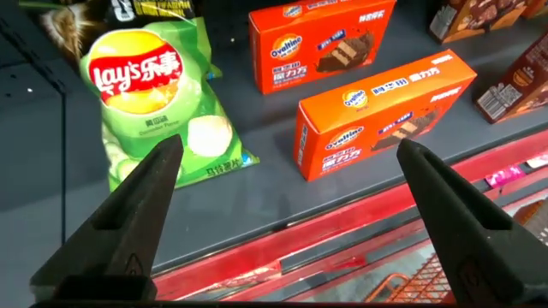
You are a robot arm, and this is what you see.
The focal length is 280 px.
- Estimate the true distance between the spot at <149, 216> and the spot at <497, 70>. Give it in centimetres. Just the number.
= 51.6
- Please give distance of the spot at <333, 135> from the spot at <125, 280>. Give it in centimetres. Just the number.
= 21.8
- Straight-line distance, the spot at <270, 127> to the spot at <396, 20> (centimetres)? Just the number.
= 30.5
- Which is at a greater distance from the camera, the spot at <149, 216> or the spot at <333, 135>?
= spot at <333, 135>
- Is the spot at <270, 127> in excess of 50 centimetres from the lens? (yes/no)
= No
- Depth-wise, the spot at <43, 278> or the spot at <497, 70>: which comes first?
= spot at <43, 278>
